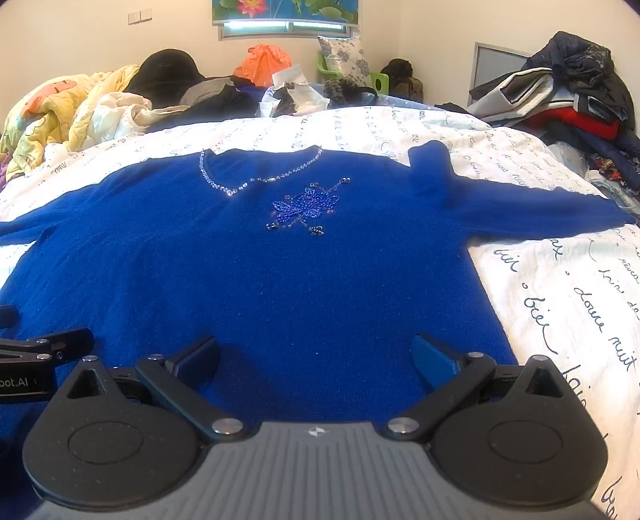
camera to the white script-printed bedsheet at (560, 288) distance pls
17.8 centimeters
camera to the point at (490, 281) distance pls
18.6 centimeters
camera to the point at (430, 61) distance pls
206.0 centimeters
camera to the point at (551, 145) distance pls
110.0 centimeters
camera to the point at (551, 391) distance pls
6.2 centimeters
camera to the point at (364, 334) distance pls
15.0 centimeters
